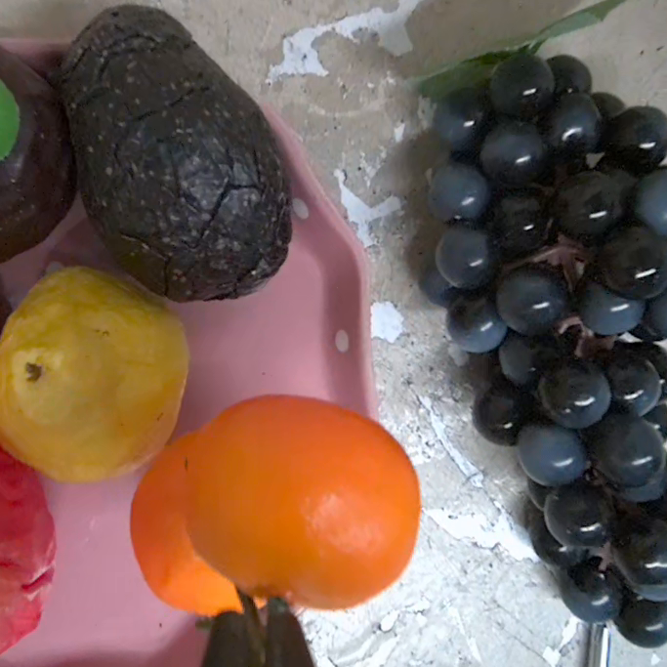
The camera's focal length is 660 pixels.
Which way in the image, up or down, should the robot move the pink dish at (111,652) to put it at the avocado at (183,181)? Answer in JSON. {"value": "up"}
Would the avocado turn out narrow enough for fingers spreading to 2.6 cm? Answer in JSON. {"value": false}
